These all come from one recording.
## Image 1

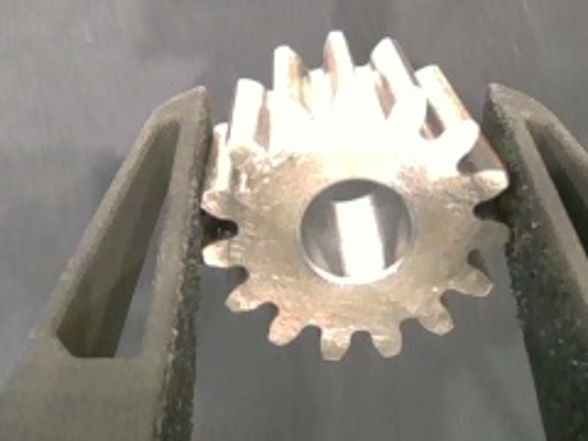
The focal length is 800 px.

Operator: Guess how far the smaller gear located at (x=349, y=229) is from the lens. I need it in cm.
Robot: 11.1cm
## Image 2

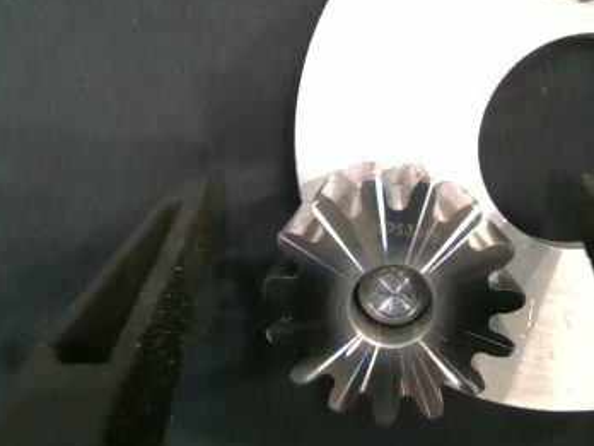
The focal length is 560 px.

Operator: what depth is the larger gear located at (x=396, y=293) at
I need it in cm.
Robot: 10.7cm
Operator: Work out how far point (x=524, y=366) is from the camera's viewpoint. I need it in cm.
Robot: 13.6cm
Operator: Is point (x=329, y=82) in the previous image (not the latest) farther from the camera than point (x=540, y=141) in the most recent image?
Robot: no
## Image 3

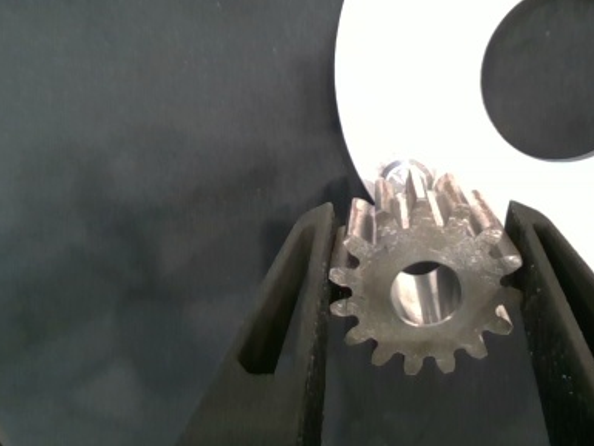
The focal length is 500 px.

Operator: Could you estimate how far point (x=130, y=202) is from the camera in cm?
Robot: 18.9cm
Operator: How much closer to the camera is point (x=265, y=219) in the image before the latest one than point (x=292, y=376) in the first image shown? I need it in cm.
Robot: 7.5cm
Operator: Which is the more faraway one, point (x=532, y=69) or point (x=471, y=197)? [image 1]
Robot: point (x=532, y=69)
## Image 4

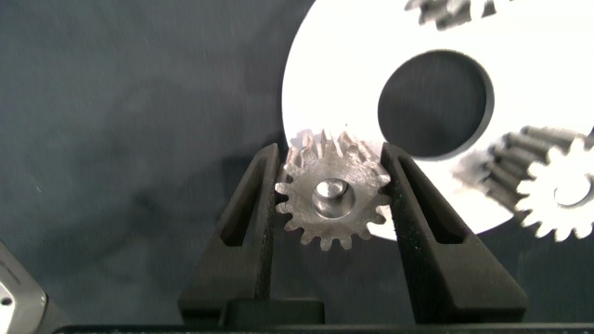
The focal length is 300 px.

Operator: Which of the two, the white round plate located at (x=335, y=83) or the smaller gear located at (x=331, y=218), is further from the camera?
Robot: the white round plate
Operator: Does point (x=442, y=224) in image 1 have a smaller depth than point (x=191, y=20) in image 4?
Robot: yes
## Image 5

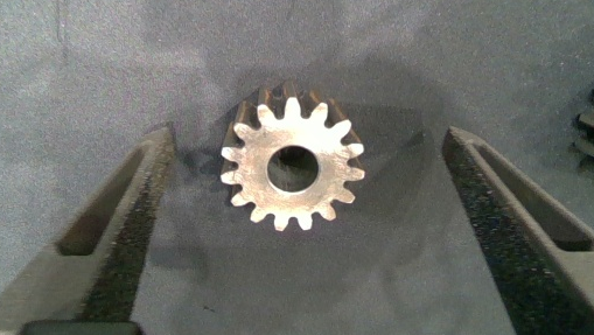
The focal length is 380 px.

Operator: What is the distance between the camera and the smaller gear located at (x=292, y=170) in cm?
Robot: 13.0cm
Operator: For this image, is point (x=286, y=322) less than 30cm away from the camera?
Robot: yes
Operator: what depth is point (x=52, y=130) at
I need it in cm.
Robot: 12.4cm
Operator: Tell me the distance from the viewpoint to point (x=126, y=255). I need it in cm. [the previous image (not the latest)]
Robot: 18.4cm
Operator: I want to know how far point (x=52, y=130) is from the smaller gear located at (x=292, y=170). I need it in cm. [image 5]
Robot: 8.4cm
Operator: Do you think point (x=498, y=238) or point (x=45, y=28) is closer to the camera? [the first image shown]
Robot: point (x=498, y=238)
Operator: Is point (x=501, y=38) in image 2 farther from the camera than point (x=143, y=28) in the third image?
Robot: no
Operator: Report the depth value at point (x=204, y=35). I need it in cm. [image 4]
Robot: 13.9cm
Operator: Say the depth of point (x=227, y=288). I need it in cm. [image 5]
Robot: 15.8cm
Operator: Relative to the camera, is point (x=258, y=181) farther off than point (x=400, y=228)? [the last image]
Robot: no
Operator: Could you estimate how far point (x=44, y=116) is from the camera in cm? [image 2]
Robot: 14.5cm
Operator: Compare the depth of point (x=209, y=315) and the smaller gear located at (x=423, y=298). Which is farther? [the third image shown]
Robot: point (x=209, y=315)
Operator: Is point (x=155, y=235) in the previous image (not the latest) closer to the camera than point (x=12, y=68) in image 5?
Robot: no
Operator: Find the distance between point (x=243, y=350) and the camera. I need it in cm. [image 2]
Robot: 15.2cm
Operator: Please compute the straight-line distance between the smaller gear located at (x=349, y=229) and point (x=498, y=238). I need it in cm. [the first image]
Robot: 2.0cm
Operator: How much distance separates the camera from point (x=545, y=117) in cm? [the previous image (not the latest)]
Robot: 13.3cm
